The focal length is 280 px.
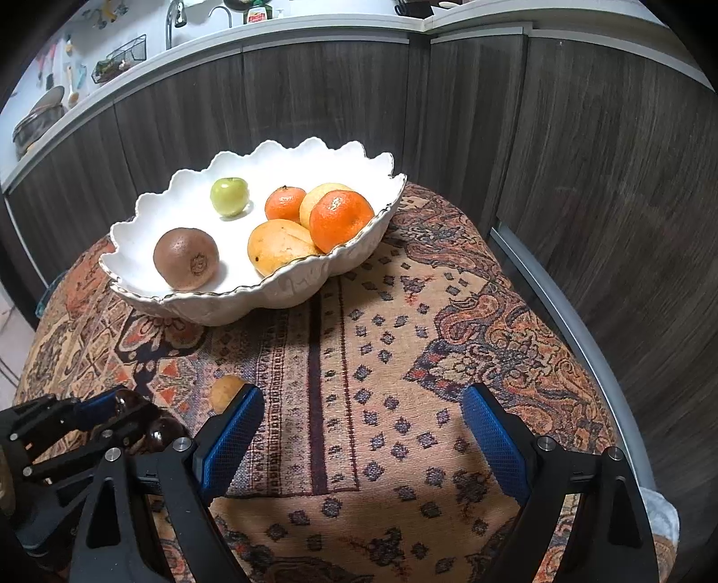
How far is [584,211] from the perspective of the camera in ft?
0.71

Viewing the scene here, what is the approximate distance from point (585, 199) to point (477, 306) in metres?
0.20

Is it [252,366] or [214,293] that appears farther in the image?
[252,366]

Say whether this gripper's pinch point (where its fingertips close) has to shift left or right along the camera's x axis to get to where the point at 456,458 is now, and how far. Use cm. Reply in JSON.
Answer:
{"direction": "right", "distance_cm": 4.8}

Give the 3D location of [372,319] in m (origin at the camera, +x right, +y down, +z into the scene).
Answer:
(0.006, 0.008, 0.192)

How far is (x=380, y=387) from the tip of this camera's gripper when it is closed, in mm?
30

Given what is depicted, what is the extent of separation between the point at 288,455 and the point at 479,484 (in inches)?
4.01

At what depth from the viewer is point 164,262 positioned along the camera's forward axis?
0.17 metres

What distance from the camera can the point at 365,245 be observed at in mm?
168

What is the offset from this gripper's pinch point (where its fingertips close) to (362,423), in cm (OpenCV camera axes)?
(-0.2, 2.6, 1.2)

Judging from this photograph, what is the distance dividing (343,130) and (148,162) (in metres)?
0.56

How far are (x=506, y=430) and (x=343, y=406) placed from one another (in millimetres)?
95

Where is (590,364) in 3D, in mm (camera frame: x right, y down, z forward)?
(256, 63, 230)

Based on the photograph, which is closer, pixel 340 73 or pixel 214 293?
pixel 214 293

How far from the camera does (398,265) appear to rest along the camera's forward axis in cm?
23.0

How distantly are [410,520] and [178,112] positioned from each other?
84.9cm

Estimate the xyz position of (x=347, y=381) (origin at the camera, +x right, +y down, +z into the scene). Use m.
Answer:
(-0.009, 0.043, 0.160)

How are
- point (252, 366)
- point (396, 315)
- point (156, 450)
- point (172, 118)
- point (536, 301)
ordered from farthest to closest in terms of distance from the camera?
point (172, 118)
point (536, 301)
point (396, 315)
point (252, 366)
point (156, 450)

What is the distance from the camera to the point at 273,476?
0.393ft

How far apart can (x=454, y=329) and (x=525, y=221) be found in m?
0.26

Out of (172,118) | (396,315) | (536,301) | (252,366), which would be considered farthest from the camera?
(172,118)

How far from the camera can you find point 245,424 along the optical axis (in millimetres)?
90

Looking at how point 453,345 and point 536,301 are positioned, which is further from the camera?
point 536,301

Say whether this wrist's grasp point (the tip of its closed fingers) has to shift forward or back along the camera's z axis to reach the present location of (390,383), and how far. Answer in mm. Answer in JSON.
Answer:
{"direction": "forward", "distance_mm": 28}

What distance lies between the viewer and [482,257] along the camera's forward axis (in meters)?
0.24

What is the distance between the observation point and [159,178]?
1.846 ft

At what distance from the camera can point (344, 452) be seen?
0.427ft
